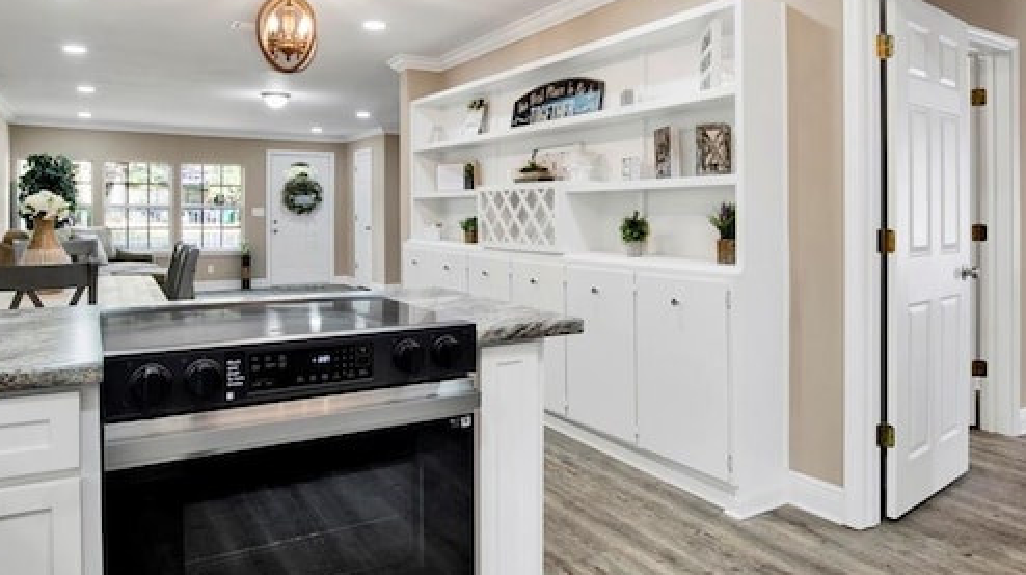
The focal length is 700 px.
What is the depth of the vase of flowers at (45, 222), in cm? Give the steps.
Endpoints: (45, 190), (45, 264)
True size ≈ 37.8 cm
Size in pixels = 264 - 190 = 74 px
Distance = focal length · true size / size in pixels = 700 · 37.8 / 74 = 357.6 cm
